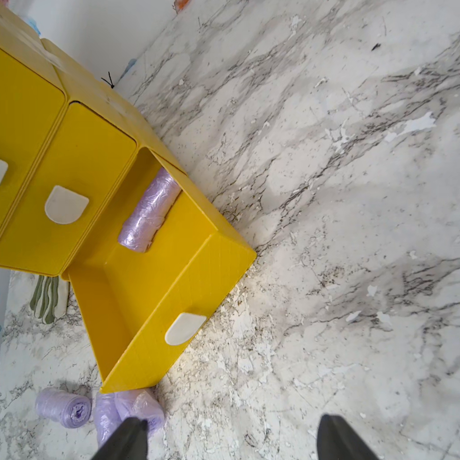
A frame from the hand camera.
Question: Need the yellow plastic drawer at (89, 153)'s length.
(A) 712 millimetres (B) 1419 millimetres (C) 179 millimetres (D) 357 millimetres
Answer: C

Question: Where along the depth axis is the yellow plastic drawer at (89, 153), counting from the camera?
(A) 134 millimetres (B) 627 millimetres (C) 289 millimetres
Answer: C

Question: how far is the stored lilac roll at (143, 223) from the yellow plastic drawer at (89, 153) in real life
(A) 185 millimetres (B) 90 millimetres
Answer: B

